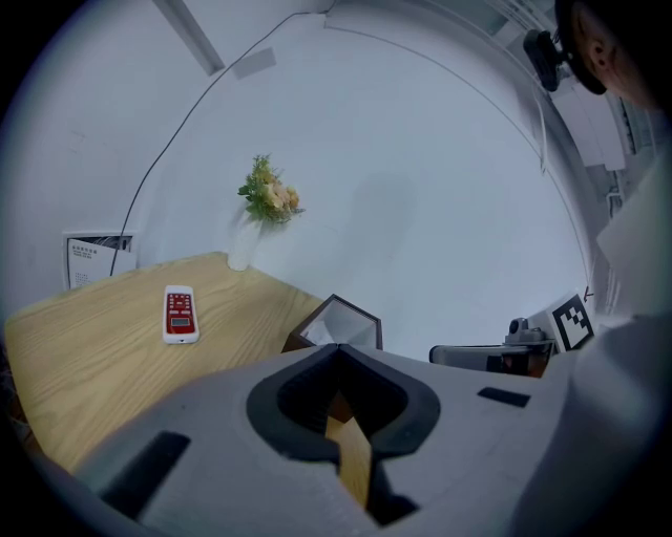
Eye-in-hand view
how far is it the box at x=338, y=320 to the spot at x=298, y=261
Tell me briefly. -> A string stretched from the box at x=338, y=320 to the spot at x=298, y=261 would measure 0.250m.
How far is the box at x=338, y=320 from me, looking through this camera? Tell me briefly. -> Relative to the camera, the box at x=338, y=320 sits at a depth of 0.357m.
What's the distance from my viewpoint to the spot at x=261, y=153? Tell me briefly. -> Seen from the camera, the spot at x=261, y=153 lies at a depth of 0.452m.
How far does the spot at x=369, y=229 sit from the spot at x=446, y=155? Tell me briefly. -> distance from the spot at x=446, y=155 to the spot at x=369, y=229 is roughly 0.454m
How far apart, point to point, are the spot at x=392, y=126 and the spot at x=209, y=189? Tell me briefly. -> The actual distance between the spot at x=392, y=126 and the spot at x=209, y=189 is close to 0.710m.
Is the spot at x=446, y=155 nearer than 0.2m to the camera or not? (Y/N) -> N
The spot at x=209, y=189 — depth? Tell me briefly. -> The camera sees the spot at x=209, y=189 at a depth of 0.452m.
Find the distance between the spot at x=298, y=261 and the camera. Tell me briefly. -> Relative to the camera, the spot at x=298, y=261 sits at a depth of 0.516m.
